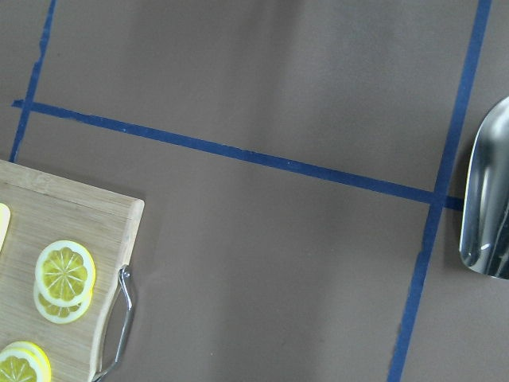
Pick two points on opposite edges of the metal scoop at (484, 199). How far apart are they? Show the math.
True span ≈ 12.2 cm
Edges: (484, 119), (484, 273)
Apparent span = 273 - 119 = 154 px
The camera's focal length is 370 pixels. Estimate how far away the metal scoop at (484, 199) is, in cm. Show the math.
Depth = focal length × true span / apparent span = 370 × 12.2 / 154 = 29.3 cm
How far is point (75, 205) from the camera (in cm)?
34.3
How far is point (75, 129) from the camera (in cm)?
36.5
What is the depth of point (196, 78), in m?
0.347
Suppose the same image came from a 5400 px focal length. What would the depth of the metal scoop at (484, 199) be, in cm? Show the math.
Depth = focal length × true span / apparent span = 5400 × 12.2 / 154 = 427.8 cm
